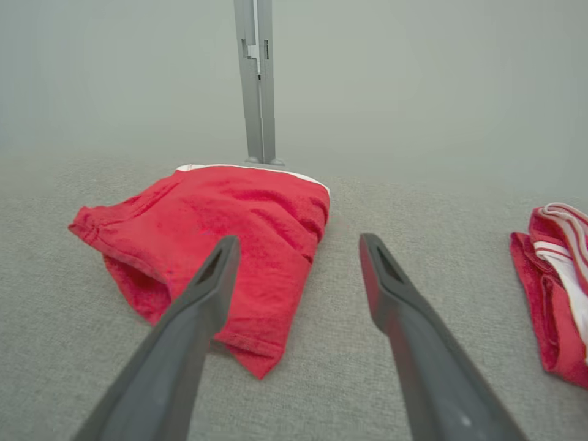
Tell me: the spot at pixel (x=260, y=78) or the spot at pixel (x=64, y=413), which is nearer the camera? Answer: The spot at pixel (x=64, y=413) is nearer.
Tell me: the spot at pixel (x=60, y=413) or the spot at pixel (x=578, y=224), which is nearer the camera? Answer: The spot at pixel (x=60, y=413) is nearer.
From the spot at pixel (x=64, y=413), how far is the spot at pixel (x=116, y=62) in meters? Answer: It comes to 0.796 meters.
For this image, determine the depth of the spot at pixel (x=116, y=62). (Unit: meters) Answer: Maybe 0.713 meters.
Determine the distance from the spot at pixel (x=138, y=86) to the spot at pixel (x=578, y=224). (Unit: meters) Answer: 0.859 meters
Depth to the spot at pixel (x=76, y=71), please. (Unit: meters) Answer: 0.753 meters from the camera.
